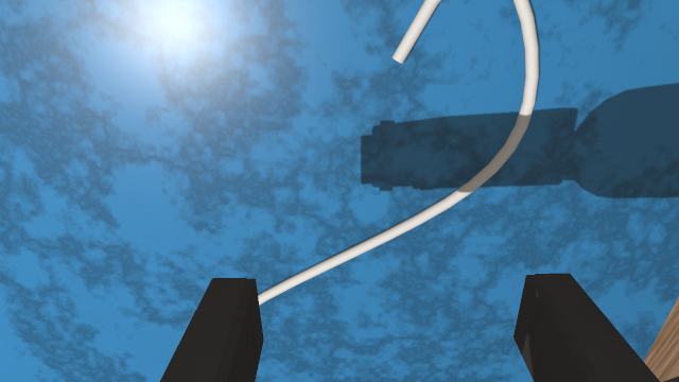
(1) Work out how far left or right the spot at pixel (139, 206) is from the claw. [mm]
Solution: 104 millimetres to the left
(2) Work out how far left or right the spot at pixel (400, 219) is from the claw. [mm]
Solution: 15 millimetres to the right
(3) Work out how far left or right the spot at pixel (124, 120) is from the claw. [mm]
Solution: 102 millimetres to the left
